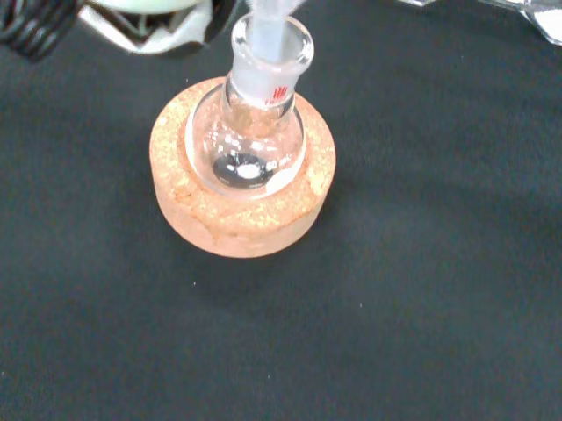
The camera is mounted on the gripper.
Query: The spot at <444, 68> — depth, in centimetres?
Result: Close to 30.5 cm.
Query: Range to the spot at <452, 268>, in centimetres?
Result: The camera is 24.7 cm from the spot at <452, 268>.
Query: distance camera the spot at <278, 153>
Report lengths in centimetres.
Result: 21.4 cm.
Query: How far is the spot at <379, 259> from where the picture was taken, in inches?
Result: Looks like 9.6 in.
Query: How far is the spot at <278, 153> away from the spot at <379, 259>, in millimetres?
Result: I get 70 mm.
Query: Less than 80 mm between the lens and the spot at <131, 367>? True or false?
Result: False
